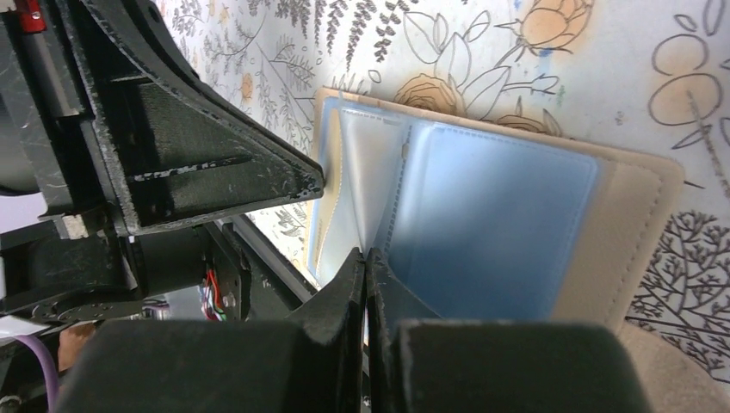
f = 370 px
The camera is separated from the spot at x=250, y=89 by 0.265 metres.
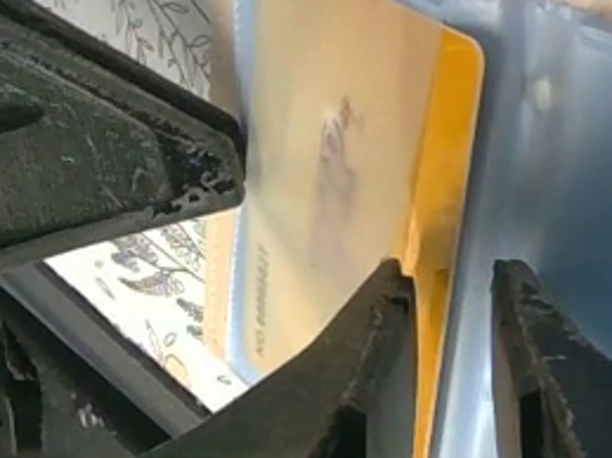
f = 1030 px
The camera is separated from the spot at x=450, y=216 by 0.151 metres.
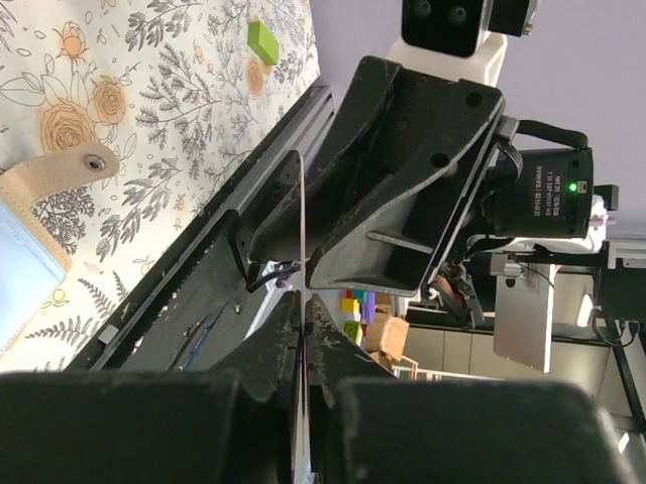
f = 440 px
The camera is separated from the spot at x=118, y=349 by 0.288 metres.
